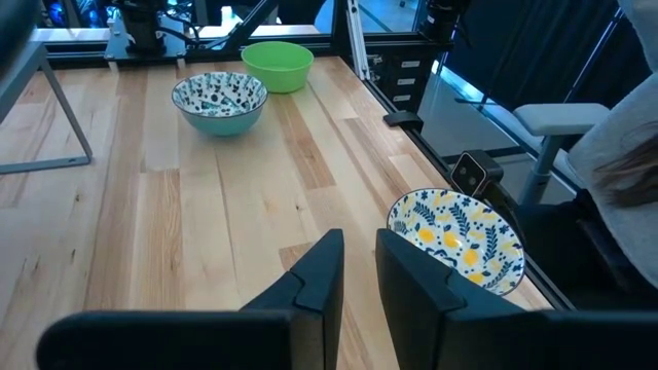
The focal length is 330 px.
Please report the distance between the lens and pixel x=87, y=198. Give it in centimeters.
35.2 centimeters.

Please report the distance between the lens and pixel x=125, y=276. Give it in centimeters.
29.2 centimeters.

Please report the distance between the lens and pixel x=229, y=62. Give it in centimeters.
62.5 centimeters.

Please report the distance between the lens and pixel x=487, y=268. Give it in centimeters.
30.8 centimeters.

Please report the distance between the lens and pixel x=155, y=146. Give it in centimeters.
42.6 centimeters.

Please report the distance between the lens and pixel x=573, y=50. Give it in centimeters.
178.4 centimeters.

